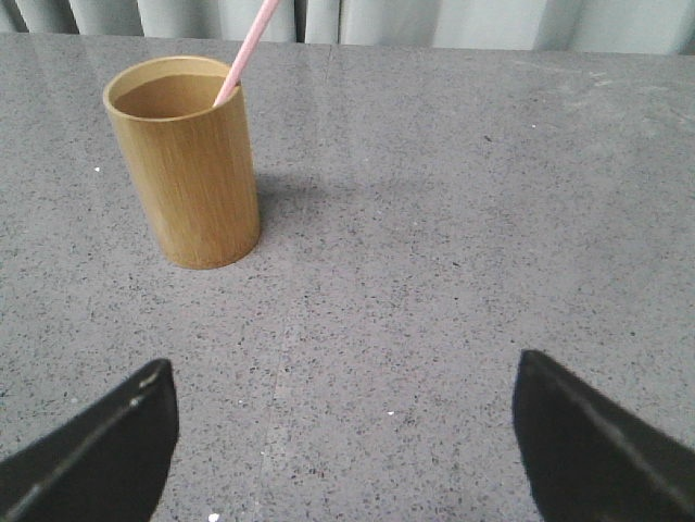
### Planning a pinch grasp on the bamboo holder: how wide is it? A rough figure will do.
The bamboo holder: about 0.08 m.

